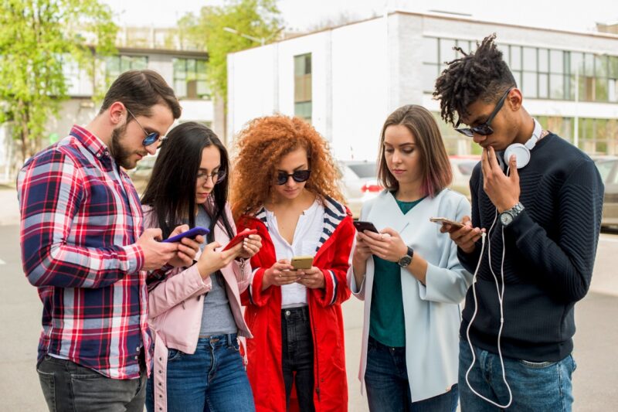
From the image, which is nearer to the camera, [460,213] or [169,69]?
[460,213]

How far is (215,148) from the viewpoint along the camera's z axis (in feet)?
11.2

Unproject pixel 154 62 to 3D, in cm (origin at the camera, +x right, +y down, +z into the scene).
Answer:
(-1099, -1019, 5109)

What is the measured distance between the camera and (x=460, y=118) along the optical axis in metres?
2.72

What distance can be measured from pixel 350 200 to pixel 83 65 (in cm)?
2298

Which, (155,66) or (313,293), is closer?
(313,293)

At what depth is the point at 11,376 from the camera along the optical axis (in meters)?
5.88

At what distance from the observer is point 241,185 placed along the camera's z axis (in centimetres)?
385

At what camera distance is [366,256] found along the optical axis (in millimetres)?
3383

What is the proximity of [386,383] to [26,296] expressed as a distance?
6.92 metres

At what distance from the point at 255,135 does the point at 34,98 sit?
33098 mm

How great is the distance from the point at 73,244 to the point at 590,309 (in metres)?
7.21

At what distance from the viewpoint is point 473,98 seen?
2627 mm

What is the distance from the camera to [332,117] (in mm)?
38156

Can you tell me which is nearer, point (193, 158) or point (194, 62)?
point (193, 158)

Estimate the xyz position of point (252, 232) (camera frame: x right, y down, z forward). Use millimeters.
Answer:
(-246, 115, 3146)

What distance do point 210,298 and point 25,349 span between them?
4.11 m

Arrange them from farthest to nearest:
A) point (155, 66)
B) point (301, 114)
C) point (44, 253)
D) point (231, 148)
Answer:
point (155, 66) > point (301, 114) > point (231, 148) > point (44, 253)

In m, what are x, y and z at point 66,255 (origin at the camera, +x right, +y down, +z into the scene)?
(-0.83, 0.17, 2.43)

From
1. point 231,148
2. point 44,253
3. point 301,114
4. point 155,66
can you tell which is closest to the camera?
point 44,253

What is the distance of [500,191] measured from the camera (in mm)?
2531

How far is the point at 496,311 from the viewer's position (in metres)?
2.66

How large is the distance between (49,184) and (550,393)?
6.29 ft
